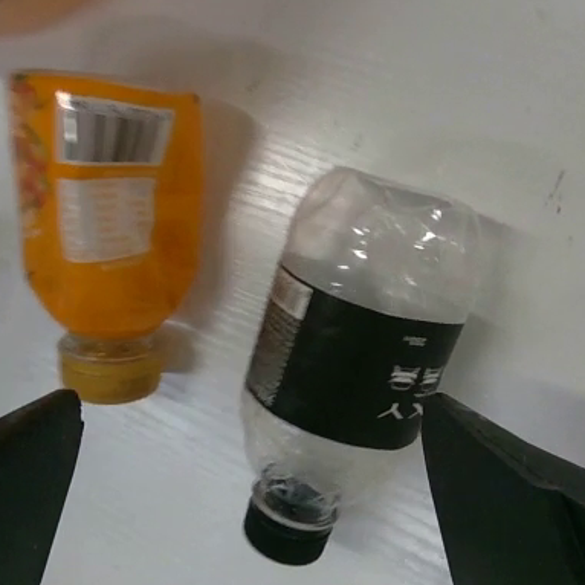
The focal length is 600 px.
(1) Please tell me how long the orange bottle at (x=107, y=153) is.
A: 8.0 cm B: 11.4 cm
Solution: B
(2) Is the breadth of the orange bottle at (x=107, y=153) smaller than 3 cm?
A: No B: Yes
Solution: A
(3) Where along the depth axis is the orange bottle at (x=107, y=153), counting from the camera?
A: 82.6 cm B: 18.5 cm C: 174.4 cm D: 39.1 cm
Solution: B
